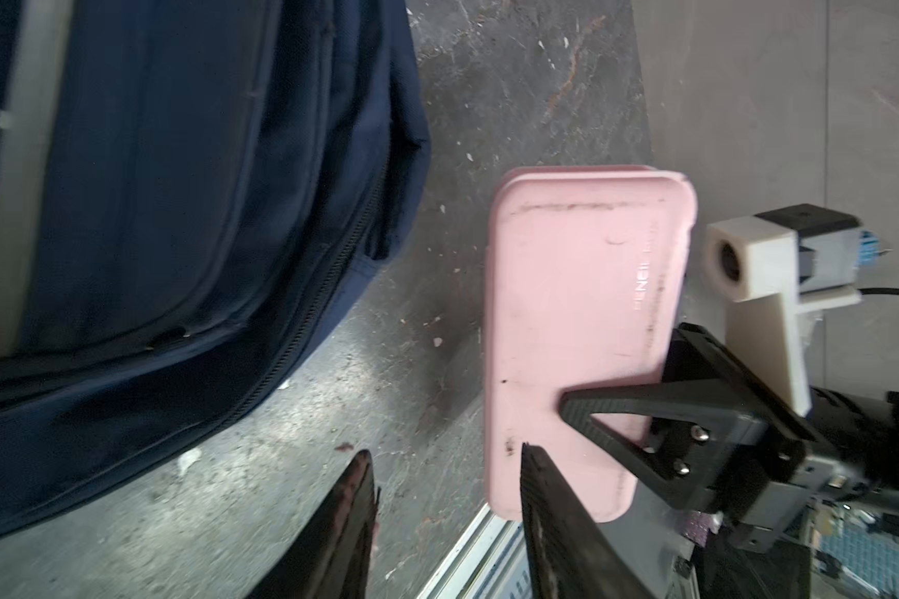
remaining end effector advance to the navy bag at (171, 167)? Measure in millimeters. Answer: 64 millimeters
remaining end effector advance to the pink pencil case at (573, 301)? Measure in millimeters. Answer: 75 millimeters
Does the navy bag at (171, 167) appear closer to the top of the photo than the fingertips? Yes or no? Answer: yes
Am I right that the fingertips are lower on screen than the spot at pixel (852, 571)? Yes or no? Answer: no
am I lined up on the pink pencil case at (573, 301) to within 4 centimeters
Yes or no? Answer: no
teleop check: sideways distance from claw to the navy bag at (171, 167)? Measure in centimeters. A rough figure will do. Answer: 10 centimeters left
